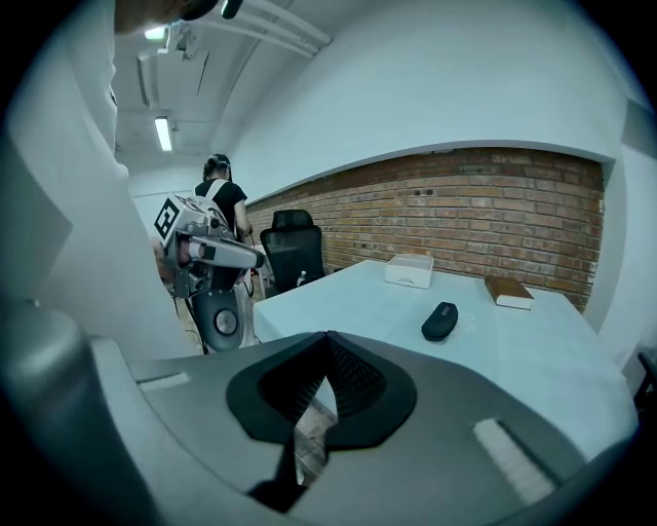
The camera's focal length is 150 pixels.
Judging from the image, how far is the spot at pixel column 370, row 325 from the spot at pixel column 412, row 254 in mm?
~629 millimeters
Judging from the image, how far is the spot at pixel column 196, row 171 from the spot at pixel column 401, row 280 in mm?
~4851 millimeters
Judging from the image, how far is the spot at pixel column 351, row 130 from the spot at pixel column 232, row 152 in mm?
~3464 millimeters
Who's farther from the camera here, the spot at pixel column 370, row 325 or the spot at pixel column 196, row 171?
The spot at pixel column 196, row 171
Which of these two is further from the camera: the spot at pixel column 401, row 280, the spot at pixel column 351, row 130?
The spot at pixel column 351, row 130
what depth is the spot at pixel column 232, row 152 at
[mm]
~2818 millimeters
